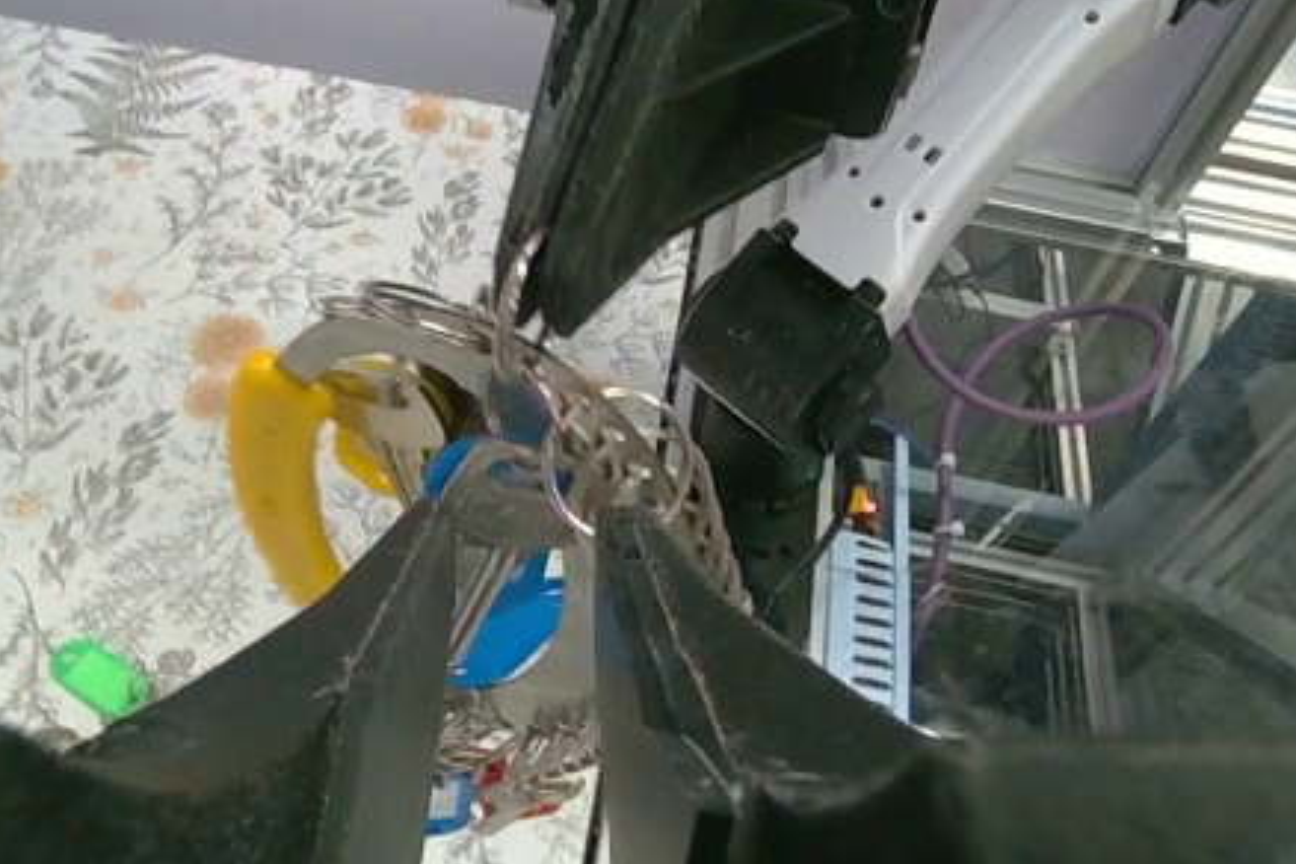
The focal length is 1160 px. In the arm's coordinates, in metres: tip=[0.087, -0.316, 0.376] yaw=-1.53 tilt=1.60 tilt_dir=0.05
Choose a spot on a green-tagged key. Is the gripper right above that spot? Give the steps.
Green-tagged key: at (87, 667)
Spot straight below the gripper: below the image
Gap right in the image ≈ -0.165 m
Gap up in the image ≈ 0.159 m
Image right, in the arm's axes = (cos(yaw), sin(yaw)) = (cos(-1.53), sin(-1.53)) = (0.041, -0.999)
Image up, in the arm's axes = (-sin(yaw), cos(yaw)) = (0.999, 0.041)
Move = gap right · image right + gap up · image up = -0.165 · (0.041, -0.999) + 0.159 · (0.999, 0.041) = (0.152, 0.171) m
New position = tip + move = (0.087, -0.316) + (0.152, 0.171) = (0.239, -0.145) m
Length of the move = √(0.152² + 0.171²) = 0.229 m
Lined up (within 0.02 m)? 0.229 ≥ 0.02, so no
